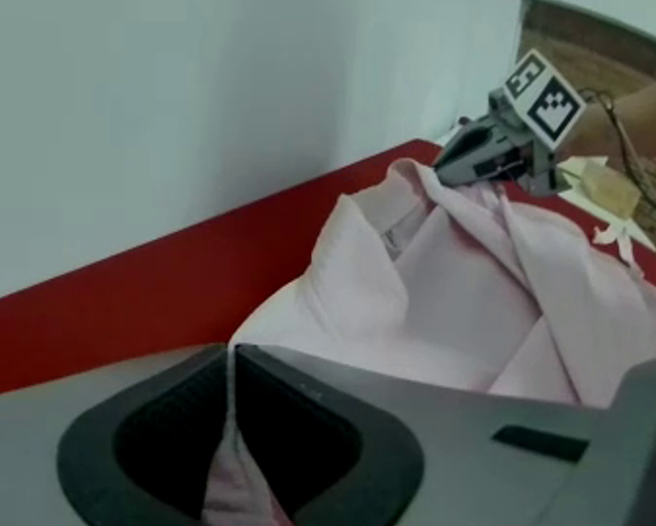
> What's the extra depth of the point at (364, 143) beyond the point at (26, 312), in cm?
34.2 cm.
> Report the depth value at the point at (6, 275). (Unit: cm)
10.6 cm.
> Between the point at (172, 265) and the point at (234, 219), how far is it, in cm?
8.0 cm.
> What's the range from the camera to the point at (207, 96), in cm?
17.2 cm.
